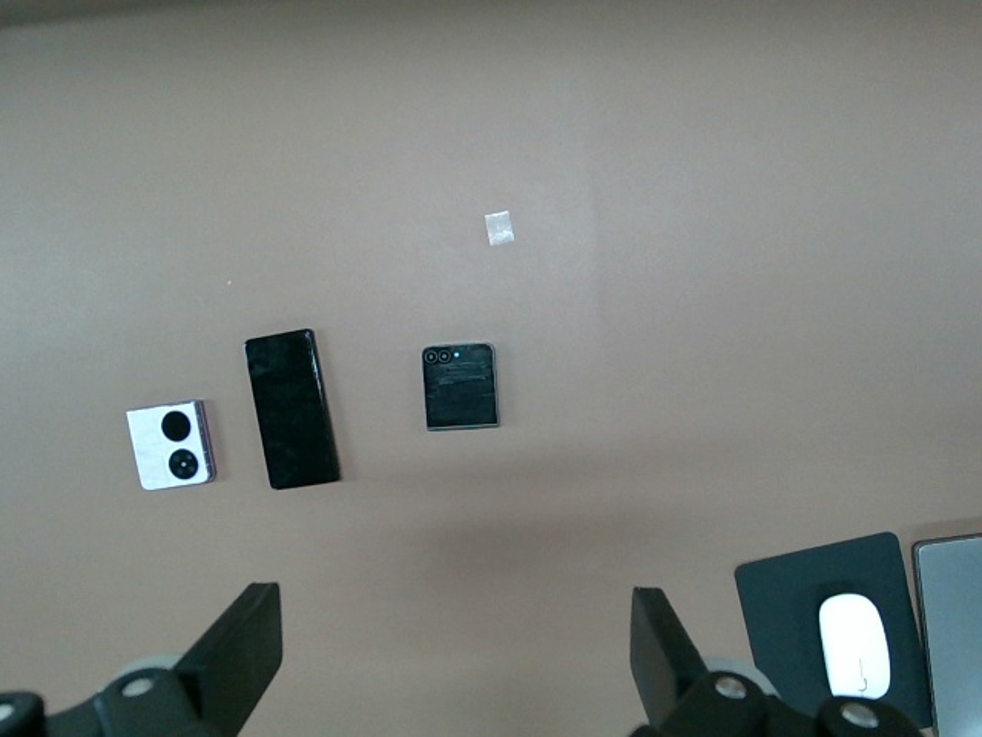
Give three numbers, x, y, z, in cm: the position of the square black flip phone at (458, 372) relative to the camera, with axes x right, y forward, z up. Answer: (-3.7, 58.9, 0.3)
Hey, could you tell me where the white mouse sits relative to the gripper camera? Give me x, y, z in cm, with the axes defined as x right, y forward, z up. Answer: (34.4, 57.1, -24.3)
